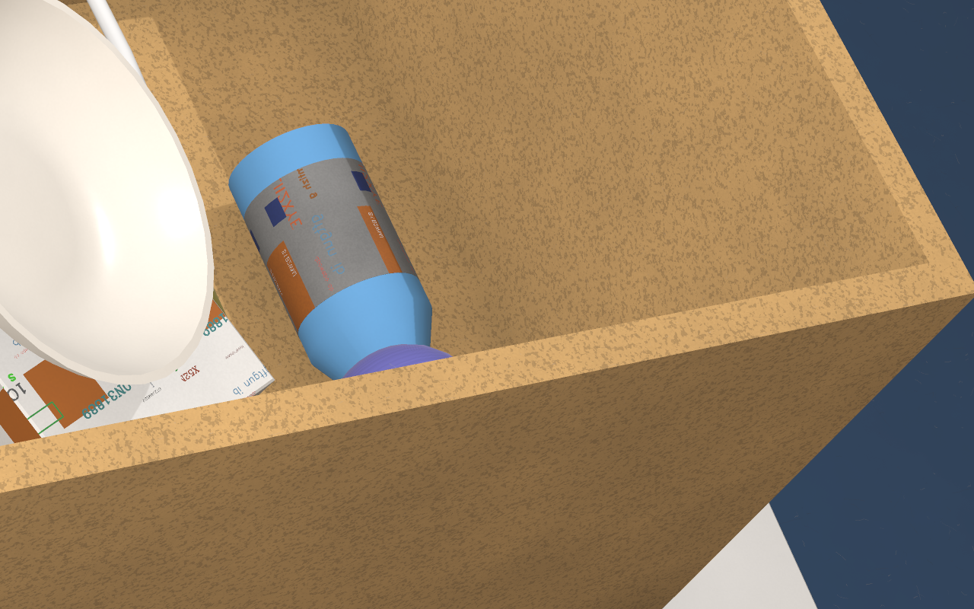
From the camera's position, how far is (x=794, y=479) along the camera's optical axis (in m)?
2.65

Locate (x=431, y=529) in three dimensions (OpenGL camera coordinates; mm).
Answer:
(-18, -71, -1177)

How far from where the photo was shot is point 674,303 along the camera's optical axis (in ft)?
4.30

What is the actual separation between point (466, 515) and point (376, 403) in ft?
0.39

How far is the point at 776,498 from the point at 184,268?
4.936ft

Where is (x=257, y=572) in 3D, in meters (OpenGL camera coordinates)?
(-0.070, -0.082, -1.142)

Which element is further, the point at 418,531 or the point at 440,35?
the point at 440,35

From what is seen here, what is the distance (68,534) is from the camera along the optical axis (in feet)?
3.43

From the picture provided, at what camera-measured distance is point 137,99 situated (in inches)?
46.07

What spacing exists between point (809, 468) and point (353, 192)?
1.35 m

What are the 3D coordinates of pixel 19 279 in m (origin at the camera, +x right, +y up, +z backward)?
(-0.140, 0.007, -1.118)

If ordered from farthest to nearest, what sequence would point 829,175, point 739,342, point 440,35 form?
point 440,35 → point 829,175 → point 739,342

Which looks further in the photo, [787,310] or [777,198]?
[777,198]

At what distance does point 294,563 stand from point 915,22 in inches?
74.03

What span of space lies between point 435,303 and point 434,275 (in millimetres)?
13

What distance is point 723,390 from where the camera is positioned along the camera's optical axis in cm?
118.0

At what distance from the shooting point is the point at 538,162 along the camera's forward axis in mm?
1364

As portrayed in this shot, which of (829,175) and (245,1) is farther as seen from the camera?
(245,1)

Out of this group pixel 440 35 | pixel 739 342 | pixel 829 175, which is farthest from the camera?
pixel 440 35

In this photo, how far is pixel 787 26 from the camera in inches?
48.82

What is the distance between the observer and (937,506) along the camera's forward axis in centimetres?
269.2

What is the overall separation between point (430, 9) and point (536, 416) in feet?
1.03

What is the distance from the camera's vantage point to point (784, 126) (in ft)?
4.10
